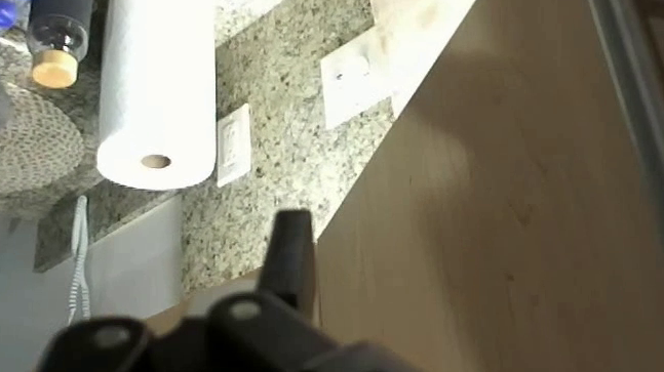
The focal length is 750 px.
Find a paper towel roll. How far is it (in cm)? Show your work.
Pixel: (159, 67)
Opposite edges: (102, 77), (215, 77)
Apparent size = 215 - 102 = 113 px
Actual size ≈ 15.1 cm
Distance = focal length * actual size / apparent size = 750 * 15.1 / 113 = 100.2 cm
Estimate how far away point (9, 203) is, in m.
1.44
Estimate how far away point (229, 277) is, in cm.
107.3
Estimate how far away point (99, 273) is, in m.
1.33
